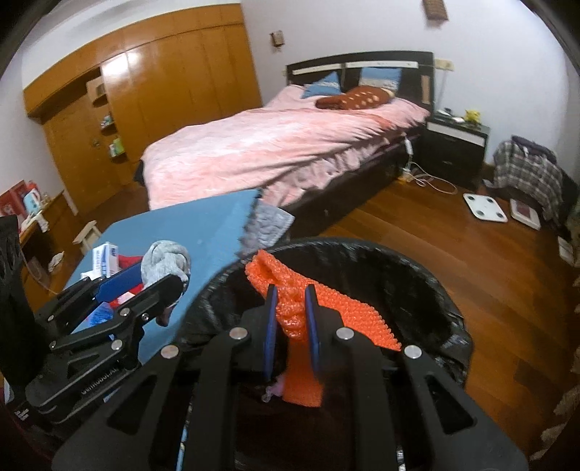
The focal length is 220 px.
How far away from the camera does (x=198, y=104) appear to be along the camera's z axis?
8.579 ft

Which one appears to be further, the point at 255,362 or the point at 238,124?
the point at 238,124

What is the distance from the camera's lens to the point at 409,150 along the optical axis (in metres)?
1.307

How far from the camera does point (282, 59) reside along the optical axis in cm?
233.9

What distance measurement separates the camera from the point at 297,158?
0.885m

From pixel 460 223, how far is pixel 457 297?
0.539 metres

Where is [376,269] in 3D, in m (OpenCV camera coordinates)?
(0.124, 0.046, 0.307)

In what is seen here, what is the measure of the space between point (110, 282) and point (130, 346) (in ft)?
0.277

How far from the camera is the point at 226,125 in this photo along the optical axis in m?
1.519

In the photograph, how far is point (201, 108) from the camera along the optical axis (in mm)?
2677

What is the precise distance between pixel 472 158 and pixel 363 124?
86.4 centimetres

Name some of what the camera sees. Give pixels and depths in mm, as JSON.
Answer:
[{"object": "black-lined trash bin", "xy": [428, 286], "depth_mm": 234}, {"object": "table", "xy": [203, 228], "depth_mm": 460}, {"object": "orange bubble wrap", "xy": [290, 308], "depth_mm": 127}]

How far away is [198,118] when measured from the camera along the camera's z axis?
8.934ft

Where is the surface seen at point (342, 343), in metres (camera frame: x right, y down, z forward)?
(0.019, 0.038, 0.072)

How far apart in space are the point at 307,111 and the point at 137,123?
2.433 meters

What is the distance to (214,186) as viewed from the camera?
0.745 m

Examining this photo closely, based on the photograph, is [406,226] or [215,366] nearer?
[215,366]

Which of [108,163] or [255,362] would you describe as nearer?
[255,362]
